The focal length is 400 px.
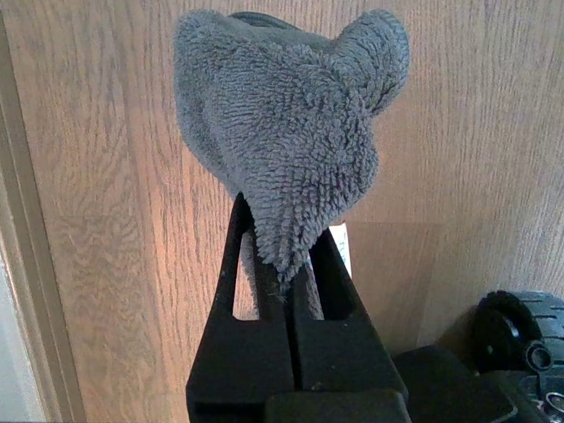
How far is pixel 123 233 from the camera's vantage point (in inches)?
18.97

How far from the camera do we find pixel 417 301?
560 mm

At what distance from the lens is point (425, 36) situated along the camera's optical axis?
1.431 feet

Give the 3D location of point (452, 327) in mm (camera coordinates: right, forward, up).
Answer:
(235, 581, -162)

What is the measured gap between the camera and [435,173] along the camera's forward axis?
1.617 feet

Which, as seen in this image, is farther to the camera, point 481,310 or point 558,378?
point 481,310

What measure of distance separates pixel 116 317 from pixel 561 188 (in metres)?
0.586

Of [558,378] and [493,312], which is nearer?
[558,378]

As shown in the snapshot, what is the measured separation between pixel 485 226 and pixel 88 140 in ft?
1.603

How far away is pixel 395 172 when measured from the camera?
0.488m

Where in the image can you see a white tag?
[341, 246]

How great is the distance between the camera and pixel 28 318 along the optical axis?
0.452m

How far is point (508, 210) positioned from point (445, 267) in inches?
3.97

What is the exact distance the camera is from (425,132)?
1.554ft

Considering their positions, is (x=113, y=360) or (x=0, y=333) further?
(x=113, y=360)

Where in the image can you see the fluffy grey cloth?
(288, 113)

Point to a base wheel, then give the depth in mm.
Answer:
[523, 335], 473 mm

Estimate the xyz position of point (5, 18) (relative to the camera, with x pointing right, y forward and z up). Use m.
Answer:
(-0.282, 0.382, 0.198)

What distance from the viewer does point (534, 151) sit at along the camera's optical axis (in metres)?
0.493

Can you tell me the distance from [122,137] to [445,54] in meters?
0.363
